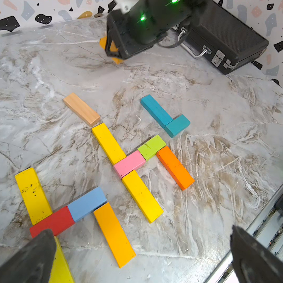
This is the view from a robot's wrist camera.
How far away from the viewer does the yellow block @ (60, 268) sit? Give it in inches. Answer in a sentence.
Looking through the camera, the yellow block @ (60, 268) is about 10 inches away.
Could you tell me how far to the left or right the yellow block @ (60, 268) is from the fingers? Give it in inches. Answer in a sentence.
In the left-right direction, the yellow block @ (60, 268) is displaced from the claw by 5 inches to the left.
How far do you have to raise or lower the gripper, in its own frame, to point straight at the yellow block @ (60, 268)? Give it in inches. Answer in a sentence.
In the eye-in-hand camera, the up/down gap between the gripper's aim and the yellow block @ (60, 268) is 7 inches down.
